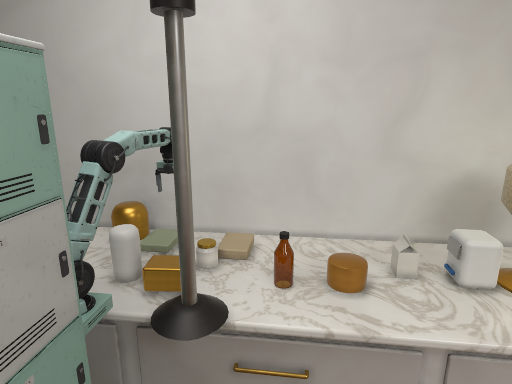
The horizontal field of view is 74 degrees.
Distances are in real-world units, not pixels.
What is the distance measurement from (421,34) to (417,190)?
0.733 metres

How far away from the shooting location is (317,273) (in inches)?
57.06

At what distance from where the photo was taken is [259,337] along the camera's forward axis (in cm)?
123.3

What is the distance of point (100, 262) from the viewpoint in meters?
1.553

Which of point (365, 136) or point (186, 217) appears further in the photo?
point (365, 136)

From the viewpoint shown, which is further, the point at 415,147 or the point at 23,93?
the point at 415,147

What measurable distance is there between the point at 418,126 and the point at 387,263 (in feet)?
2.221

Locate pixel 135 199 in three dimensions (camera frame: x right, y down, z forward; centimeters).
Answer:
(-69.0, 4.3, 194.4)

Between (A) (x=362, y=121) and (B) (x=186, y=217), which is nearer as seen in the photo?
(B) (x=186, y=217)

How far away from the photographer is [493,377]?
44.81 inches

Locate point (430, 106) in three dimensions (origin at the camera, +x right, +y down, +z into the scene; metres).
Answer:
(0.830, -0.407, 1.614)

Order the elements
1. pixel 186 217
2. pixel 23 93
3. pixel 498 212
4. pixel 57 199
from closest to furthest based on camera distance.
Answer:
pixel 23 93 < pixel 57 199 < pixel 186 217 < pixel 498 212

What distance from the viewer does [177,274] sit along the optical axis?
1280 mm

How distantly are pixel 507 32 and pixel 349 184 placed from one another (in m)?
0.949

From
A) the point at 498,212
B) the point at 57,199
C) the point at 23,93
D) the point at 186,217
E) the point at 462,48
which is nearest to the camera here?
the point at 23,93

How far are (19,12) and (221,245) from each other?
160.7 cm

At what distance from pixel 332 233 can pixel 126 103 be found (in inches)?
51.42

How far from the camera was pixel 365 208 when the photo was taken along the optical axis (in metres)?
1.777

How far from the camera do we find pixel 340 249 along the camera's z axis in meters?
1.689

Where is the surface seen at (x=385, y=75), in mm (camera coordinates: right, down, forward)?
(613, -552, 1608)

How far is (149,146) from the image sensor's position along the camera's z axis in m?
1.231

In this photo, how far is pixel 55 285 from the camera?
745 mm

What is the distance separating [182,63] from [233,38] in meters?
0.828
